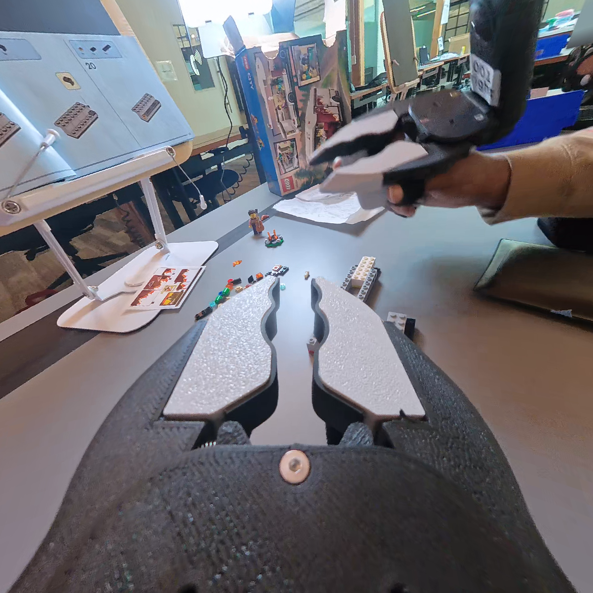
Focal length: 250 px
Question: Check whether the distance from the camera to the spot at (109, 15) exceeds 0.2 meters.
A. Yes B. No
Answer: A

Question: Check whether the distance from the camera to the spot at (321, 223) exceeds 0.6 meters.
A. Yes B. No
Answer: B

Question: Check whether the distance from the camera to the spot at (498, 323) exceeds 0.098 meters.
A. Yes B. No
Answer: A

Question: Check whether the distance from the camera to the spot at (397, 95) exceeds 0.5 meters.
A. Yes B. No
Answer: A

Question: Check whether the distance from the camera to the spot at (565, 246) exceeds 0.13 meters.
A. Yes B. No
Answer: A

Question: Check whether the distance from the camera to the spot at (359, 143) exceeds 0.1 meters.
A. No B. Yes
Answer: B

